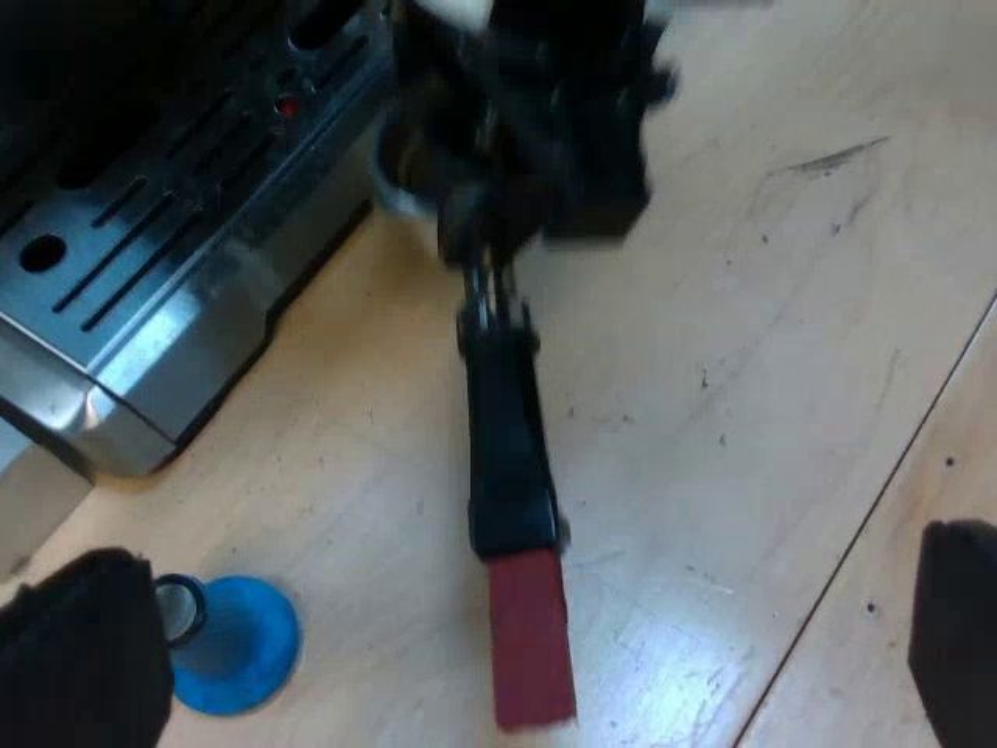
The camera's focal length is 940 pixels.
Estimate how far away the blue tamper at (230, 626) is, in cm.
33.9
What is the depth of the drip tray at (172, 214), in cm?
39.1
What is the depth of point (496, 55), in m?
0.216
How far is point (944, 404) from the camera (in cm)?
38.9
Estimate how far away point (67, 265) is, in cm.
37.1
